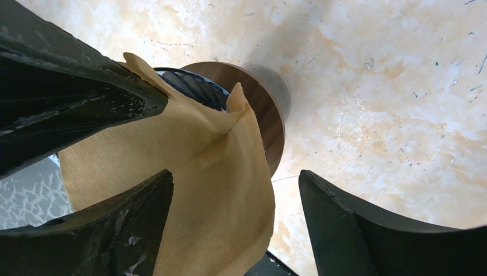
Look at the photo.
(1) Should you shift left or right to be lined up with the brown paper coffee filter?
Solution: left
(2) distance from camera to the brown paper coffee filter, in cm? Round it. Digits only.
Solution: 14
